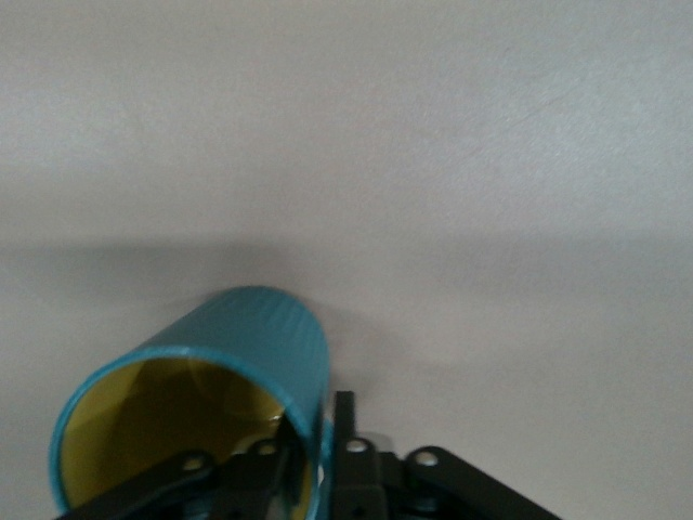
Prompt: i need the depth for pixel (x=65, y=351)
Roughly is fine. Don't use digits.
Response: Twenty-two centimetres

Prompt: Distance from camera to the teal cup at (x=255, y=330): does it exceed 6.8 centimetres?
Response: Yes

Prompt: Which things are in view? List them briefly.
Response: A blue cup, a black gripper and a pale grey surface.

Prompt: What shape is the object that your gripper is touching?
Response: It is a hollow cylinder with a round open end.

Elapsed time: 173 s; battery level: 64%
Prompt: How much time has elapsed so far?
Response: The elapsed time is 173 s.

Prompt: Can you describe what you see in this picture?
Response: A black gripper holds the wall of a blue ribbed cup with a yellow inside, lying on its side on a plain pale grey surface.

